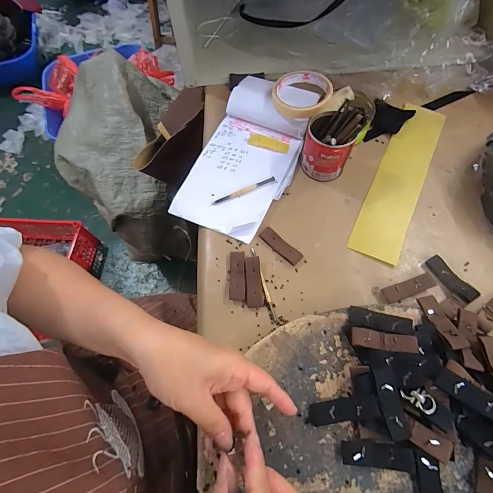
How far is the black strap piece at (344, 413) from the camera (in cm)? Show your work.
Edge pixels: (307, 414), (379, 407)
Physical size across the line of sight ≈ 7.0 cm
Size in pixels = √((379 − 307)² + (414 − 407)²) = 72 px
Focal length ≈ 280 px
Distance from the camera = focal length × physical size / size in pixels = 280 × 7.0 / 72 = 27.2 cm
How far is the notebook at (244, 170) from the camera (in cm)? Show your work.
Edge pixels: (271, 81), (194, 223)
Physical size across the line of sight ≈ 23.9 cm
Size in pixels = √((271 − 194)² + (223 − 81)²) = 162 px
Distance from the camera = focal length × physical size / size in pixels = 280 × 23.9 / 162 = 41.3 cm
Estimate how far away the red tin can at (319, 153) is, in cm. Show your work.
Edge pixels: (327, 111), (327, 182)
Physical size across the line of sight ≈ 9.7 cm
Size in pixels = 182 − 111 = 71 px
Distance from the camera = focal length × physical size / size in pixels = 280 × 9.7 / 71 = 38.3 cm
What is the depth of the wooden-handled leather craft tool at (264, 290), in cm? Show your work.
Edge pixels: (251, 247), (276, 323)
Physical size across the line of sight ≈ 9.9 cm
Size in pixels = √((276 − 251)² + (323 − 247)²) = 80 px
Distance from the camera = focal length × physical size / size in pixels = 280 × 9.9 / 80 = 34.6 cm
